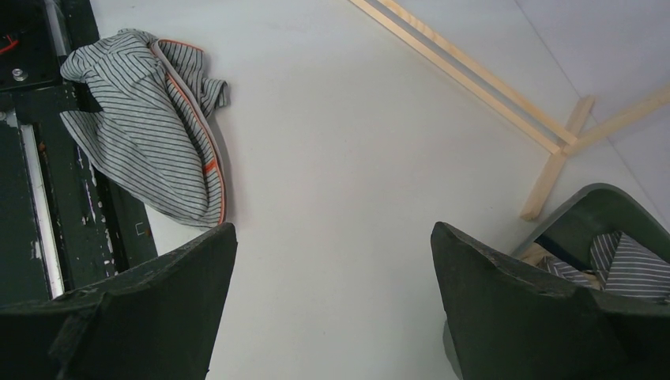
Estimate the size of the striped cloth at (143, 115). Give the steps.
Physical span ≈ 20.2 cm
Opposite edges: (141, 201), (145, 32)
Span in the image = √((145 - 141)² + (201 - 32)²) = 169 px
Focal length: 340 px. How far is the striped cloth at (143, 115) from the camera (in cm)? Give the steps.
Depth = focal length · physical span / span in the image = 340 · 20.2 / 169 = 40.6 cm
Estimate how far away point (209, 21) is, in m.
0.484
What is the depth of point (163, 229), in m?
0.375
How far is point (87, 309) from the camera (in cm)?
6.2
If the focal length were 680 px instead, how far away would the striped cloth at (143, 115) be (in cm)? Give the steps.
Depth = focal length · physical span / span in the image = 680 · 20.2 / 169 = 81.3 cm
